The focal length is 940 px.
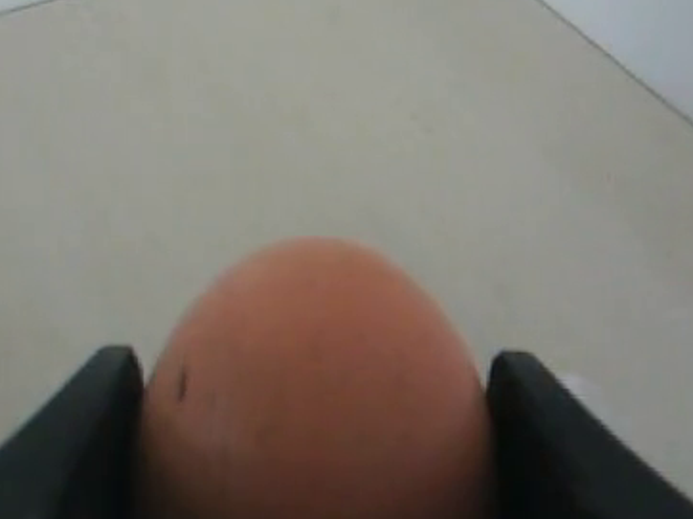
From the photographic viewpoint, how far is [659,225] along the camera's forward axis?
563 mm

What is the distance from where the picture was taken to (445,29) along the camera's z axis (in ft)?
2.229

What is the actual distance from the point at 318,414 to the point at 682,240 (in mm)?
503

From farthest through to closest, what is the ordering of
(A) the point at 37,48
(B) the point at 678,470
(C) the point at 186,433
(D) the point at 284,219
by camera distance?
(A) the point at 37,48 > (D) the point at 284,219 > (B) the point at 678,470 > (C) the point at 186,433

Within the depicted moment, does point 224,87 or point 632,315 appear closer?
point 632,315

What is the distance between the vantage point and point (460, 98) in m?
0.631

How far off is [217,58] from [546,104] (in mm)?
228

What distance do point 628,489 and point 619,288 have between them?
459 millimetres

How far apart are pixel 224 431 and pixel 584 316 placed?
445 millimetres

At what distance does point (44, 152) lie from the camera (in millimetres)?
578

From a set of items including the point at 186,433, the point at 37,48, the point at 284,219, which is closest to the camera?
the point at 186,433

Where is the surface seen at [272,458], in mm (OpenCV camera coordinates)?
(-7, 19, 92)

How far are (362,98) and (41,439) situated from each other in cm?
54.9

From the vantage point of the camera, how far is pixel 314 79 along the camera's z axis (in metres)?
0.635

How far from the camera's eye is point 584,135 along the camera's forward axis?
612 mm

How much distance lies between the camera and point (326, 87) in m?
0.631

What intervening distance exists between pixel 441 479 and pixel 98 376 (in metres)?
0.040

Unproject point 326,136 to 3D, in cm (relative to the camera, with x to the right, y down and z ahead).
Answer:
(-1.3, -7.8, 59.9)

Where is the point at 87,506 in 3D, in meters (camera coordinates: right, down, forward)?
(-0.025, 0.024, 0.095)

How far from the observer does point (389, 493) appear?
0.304 ft

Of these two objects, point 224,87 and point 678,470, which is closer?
point 678,470

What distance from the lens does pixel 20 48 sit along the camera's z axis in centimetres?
64.2
